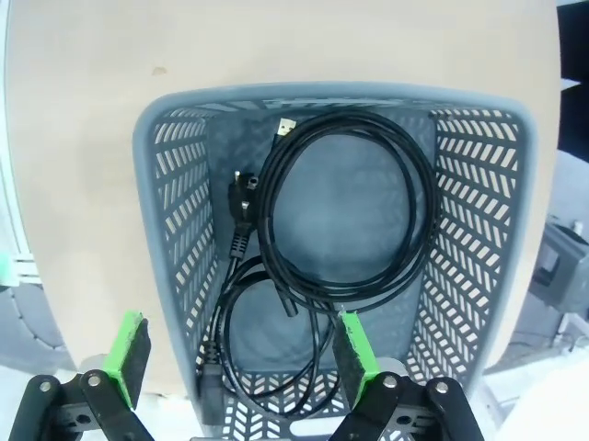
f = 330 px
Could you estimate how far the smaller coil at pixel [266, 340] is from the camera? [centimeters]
34.3 cm
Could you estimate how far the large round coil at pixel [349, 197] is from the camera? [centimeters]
29.2 cm
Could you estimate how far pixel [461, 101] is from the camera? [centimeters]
15.1 cm
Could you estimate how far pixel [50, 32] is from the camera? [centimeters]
21.6 cm
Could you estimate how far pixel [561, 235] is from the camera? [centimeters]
103.0 cm
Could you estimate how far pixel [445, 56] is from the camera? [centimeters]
25.3 cm
